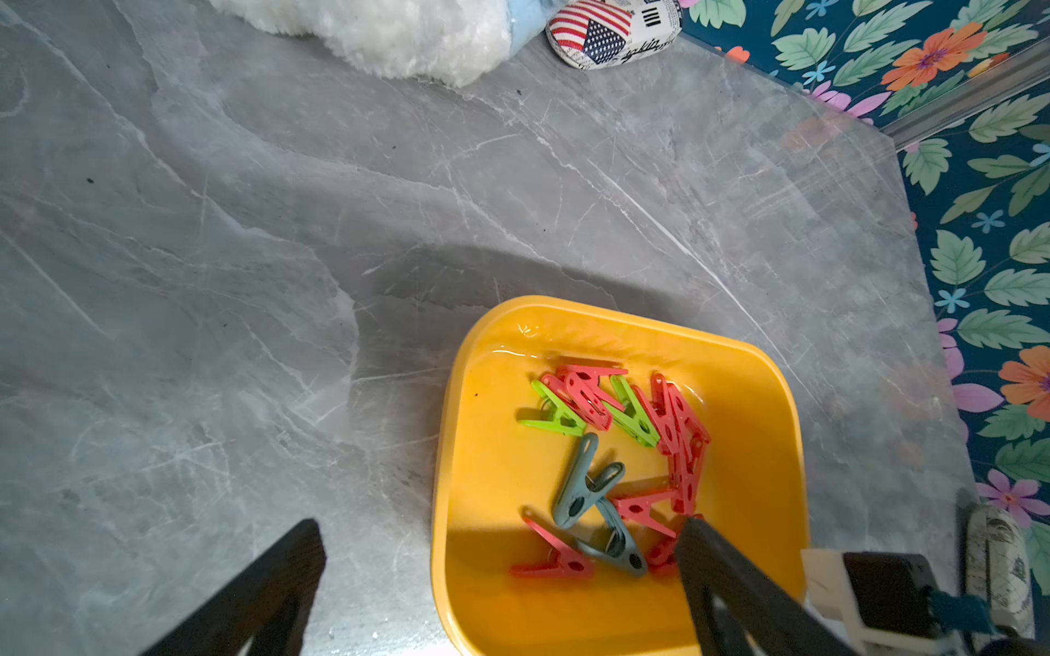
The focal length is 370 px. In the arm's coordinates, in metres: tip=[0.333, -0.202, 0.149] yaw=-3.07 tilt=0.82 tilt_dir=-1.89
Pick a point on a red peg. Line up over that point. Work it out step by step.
Red peg: at (592, 374)
Where the gripper would land: (446, 499)
Error right in the picture ≈ 0.113 m
Error up in the picture ≈ 0.064 m
Picture right, in the arm's axes = (cos(yaw), sin(yaw)) = (cos(-3.07), sin(-3.07)) = (-0.997, -0.072)
Picture up, in the arm's axes = (-sin(yaw), cos(yaw)) = (0.072, -0.997)
Move = error right × picture right + error up × picture up = 0.113 × (-0.997, -0.072) + 0.064 × (0.072, -0.997) = (-0.108, -0.072) m
New position = tip + move = (0.333, -0.202) + (-0.108, -0.072) = (0.225, -0.274) m
Length of the move = √((-0.108)² + (-0.072)²) = 0.130 m
Already lined up (within 0.02 m)? 0.130 ≥ 0.02, so no
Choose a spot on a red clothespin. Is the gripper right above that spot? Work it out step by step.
Red clothespin: at (566, 566)
Where the gripper would land: (446, 499)
Error right in the picture ≈ 0.091 m
Error up in the picture ≈ -0.048 m
Picture right, in the arm's axes = (cos(yaw), sin(yaw)) = (cos(-3.07), sin(-3.07)) = (-0.997, -0.072)
Picture up, in the arm's axes = (-sin(yaw), cos(yaw)) = (0.072, -0.997)
Move = error right × picture right + error up × picture up = 0.091 × (-0.997, -0.072) + (-0.048) × (0.072, -0.997) = (-0.094, 0.041) m
New position = tip + move = (0.333, -0.202) + (-0.094, 0.041) = (0.239, -0.161) m
Length of the move = √((-0.094)² + 0.041²) = 0.103 m
Lined up (within 0.02 m)? 0.103 ≥ 0.02, so no
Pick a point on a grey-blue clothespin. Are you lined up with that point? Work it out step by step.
Grey-blue clothespin: at (581, 490)
Where the gripper would land: (446, 499)
Error right in the picture ≈ 0.099 m
Error up in the picture ≈ -0.006 m (measured parallel to the ground, though from here the point appears above the landing spot)
Picture right, in the arm's axes = (cos(yaw), sin(yaw)) = (cos(-3.07), sin(-3.07)) = (-0.997, -0.072)
Picture up, in the arm's axes = (-sin(yaw), cos(yaw)) = (0.072, -0.997)
Move = error right × picture right + error up × picture up = 0.099 × (-0.997, -0.072) + (-0.006) × (0.072, -0.997) = (-0.099, -0.001) m
New position = tip + move = (0.333, -0.202) + (-0.099, -0.001) = (0.234, -0.203) m
Length of the move = √((-0.099)² + (-0.001)²) = 0.099 m
Lined up (within 0.02 m)? 0.099 ≥ 0.02, so no
